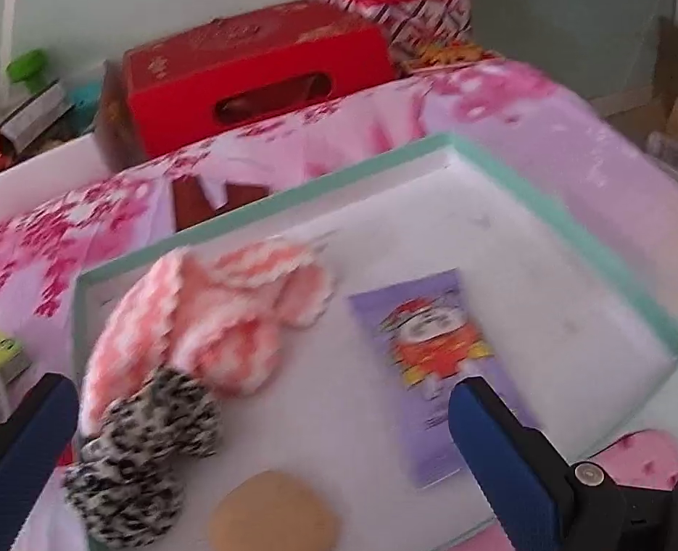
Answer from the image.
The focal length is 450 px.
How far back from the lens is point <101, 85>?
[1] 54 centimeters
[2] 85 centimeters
1

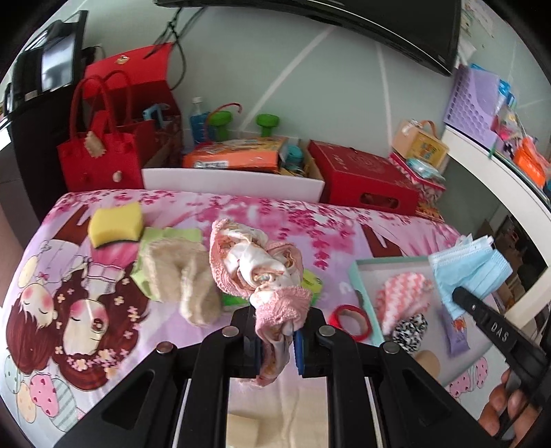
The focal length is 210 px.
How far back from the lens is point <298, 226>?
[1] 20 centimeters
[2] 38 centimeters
2

